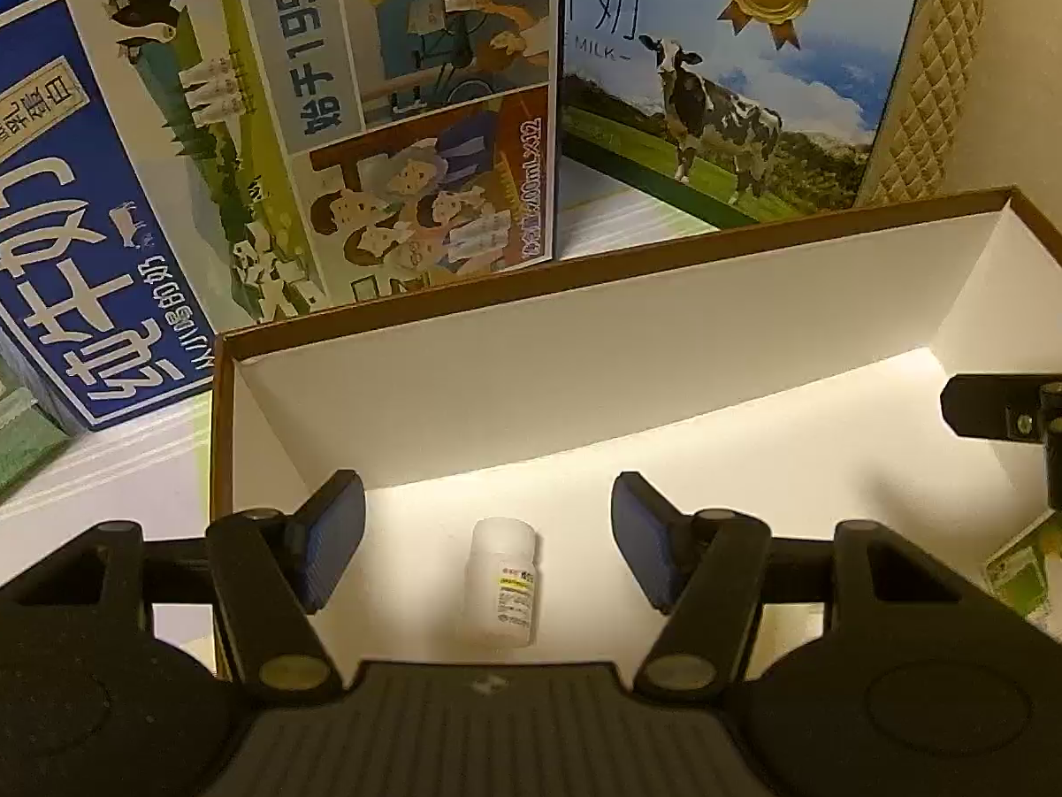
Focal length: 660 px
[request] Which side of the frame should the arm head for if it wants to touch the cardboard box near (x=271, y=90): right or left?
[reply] left
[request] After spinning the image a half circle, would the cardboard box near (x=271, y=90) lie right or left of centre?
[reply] right
